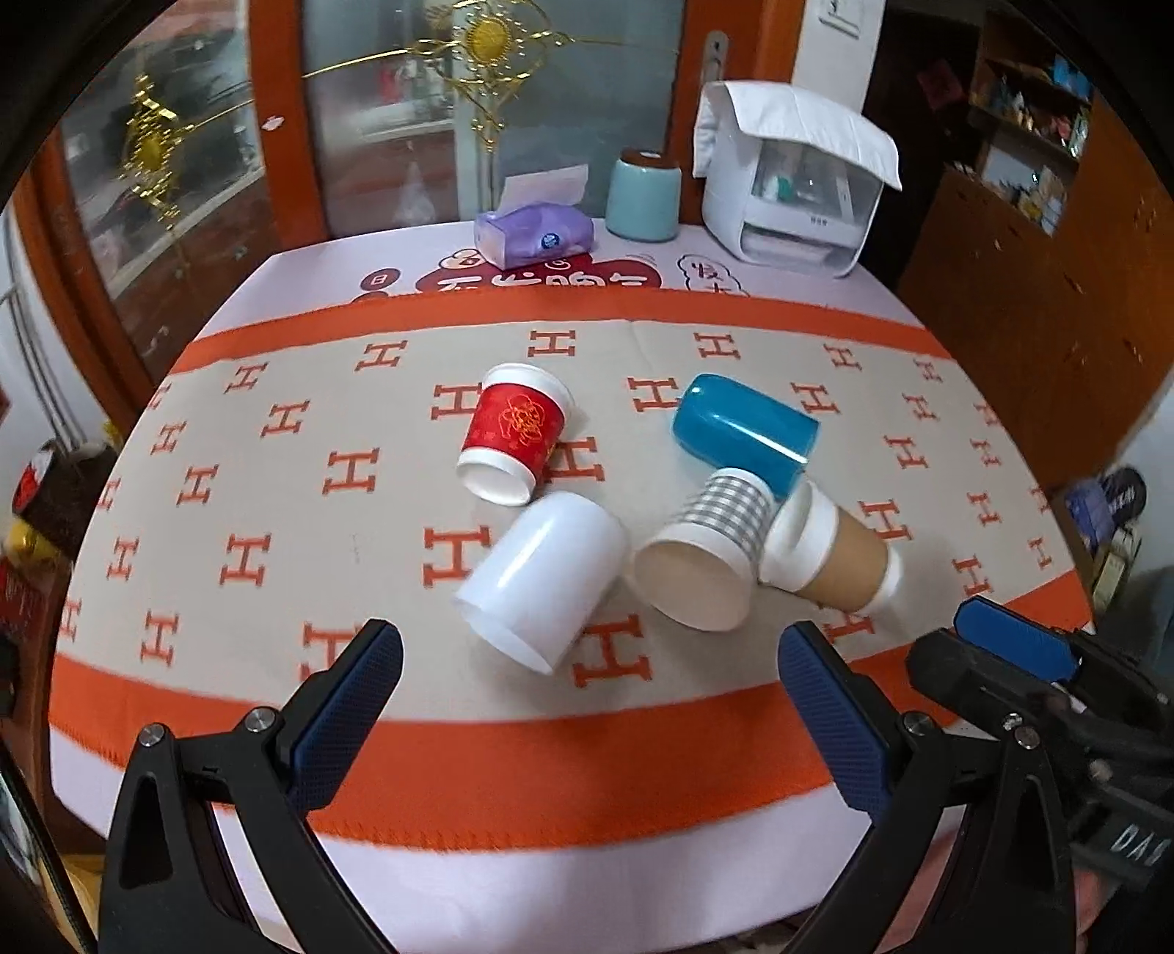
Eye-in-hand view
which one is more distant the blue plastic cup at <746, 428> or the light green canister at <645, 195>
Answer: Looks like the light green canister.
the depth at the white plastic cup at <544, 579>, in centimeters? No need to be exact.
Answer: 22 centimeters from the camera.
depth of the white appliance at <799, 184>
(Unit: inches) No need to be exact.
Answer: Looks like 19 inches.
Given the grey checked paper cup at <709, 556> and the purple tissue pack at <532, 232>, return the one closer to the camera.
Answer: The grey checked paper cup.
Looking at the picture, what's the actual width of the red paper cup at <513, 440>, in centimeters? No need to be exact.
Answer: About 6 centimeters across.
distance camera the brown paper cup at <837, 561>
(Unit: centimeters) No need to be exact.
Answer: I'd estimate 24 centimeters.
